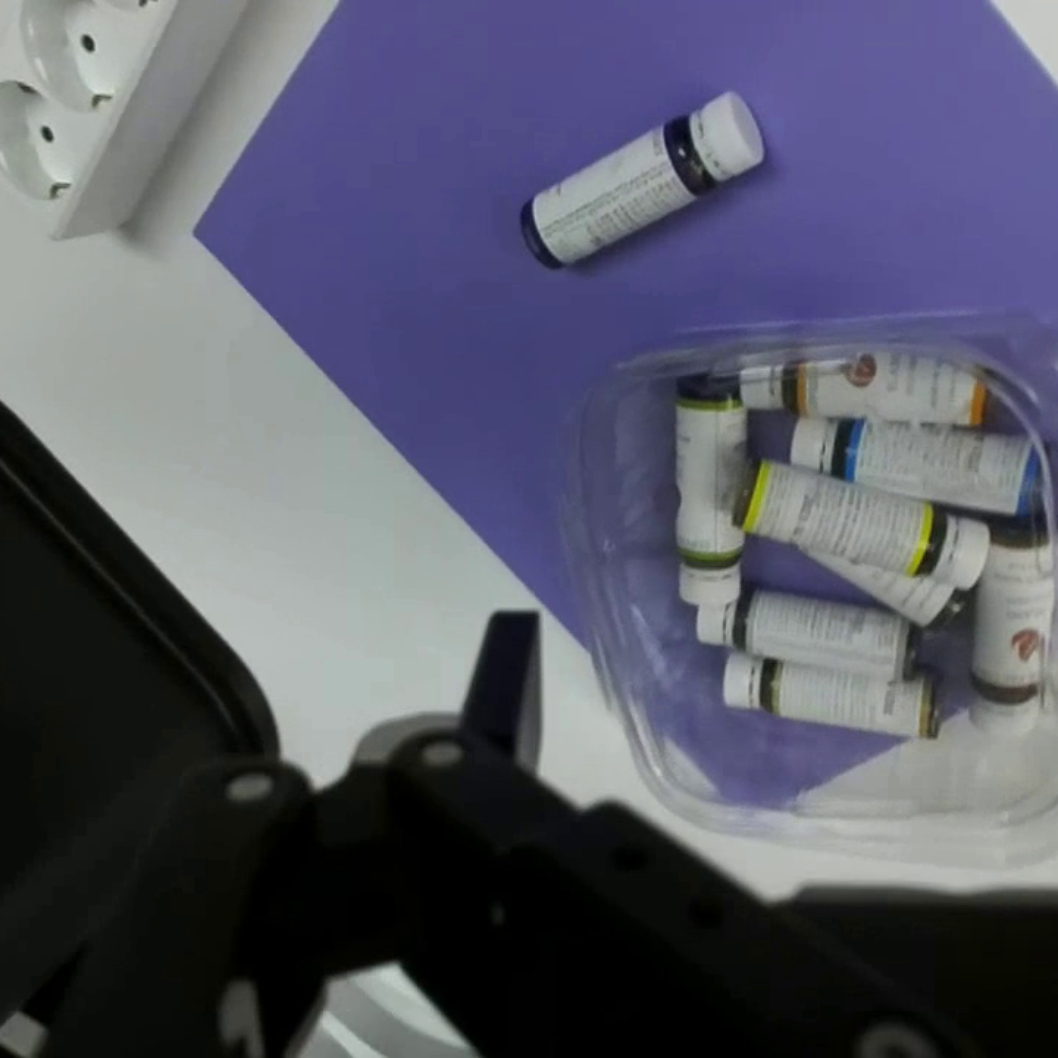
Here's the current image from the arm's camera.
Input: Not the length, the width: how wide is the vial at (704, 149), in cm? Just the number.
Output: 2.3
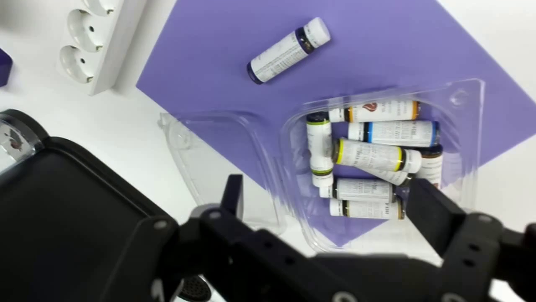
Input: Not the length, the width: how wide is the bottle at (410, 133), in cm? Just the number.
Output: 2.2
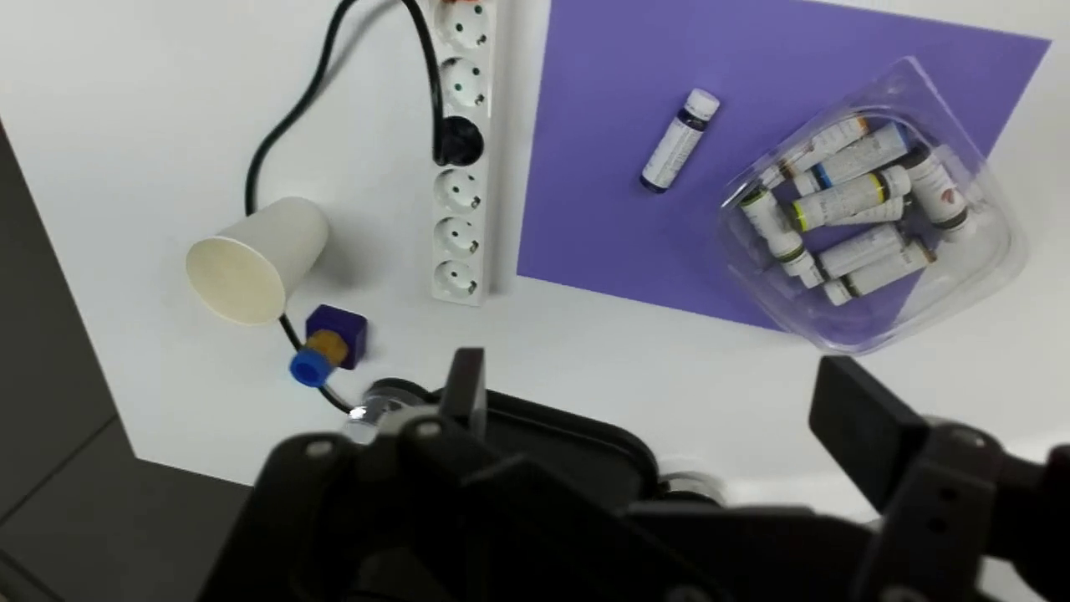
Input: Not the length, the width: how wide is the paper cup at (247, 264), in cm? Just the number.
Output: 7.9
